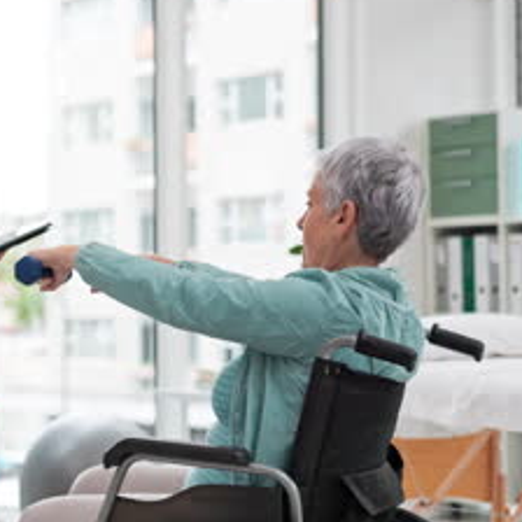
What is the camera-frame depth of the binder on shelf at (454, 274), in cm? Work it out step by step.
Edge pixels: (454, 235), (455, 312)
Physical size across the view ≈ 30.2 cm
Size in the image = √((455 − 454)² + (312 − 235)²) = 77 px
Focal length ≈ 1320 px
Depth = focal length × physical size / size in the image = 1320 × 30.2 / 77 = 517.7 cm
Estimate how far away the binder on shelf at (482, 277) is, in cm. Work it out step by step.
Edge pixels: (483, 234), (483, 312)
Physical size across the view ≈ 30.0 cm
Size in the image = 312 − 234 = 78 px
Depth = focal length × physical size / size in the image = 1320 × 30.0 / 78 = 507.7 cm
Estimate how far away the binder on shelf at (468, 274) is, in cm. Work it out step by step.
Edge pixels: (467, 234), (469, 312)
Physical size across the view ≈ 30.2 cm
Size in the image = √((469 − 467)² + (312 − 234)²) = 78 px
Depth = focal length × physical size / size in the image = 1320 × 30.2 / 78 = 511.1 cm
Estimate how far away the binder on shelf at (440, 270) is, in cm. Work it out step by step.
Edge pixels: (440, 237), (441, 313)
Physical size across the view ≈ 30.3 cm
Size in the image = √((441 − 440)² + (313 − 237)²) = 76 px
Depth = focal length × physical size / size in the image = 1320 × 30.3 / 76 = 526.3 cm
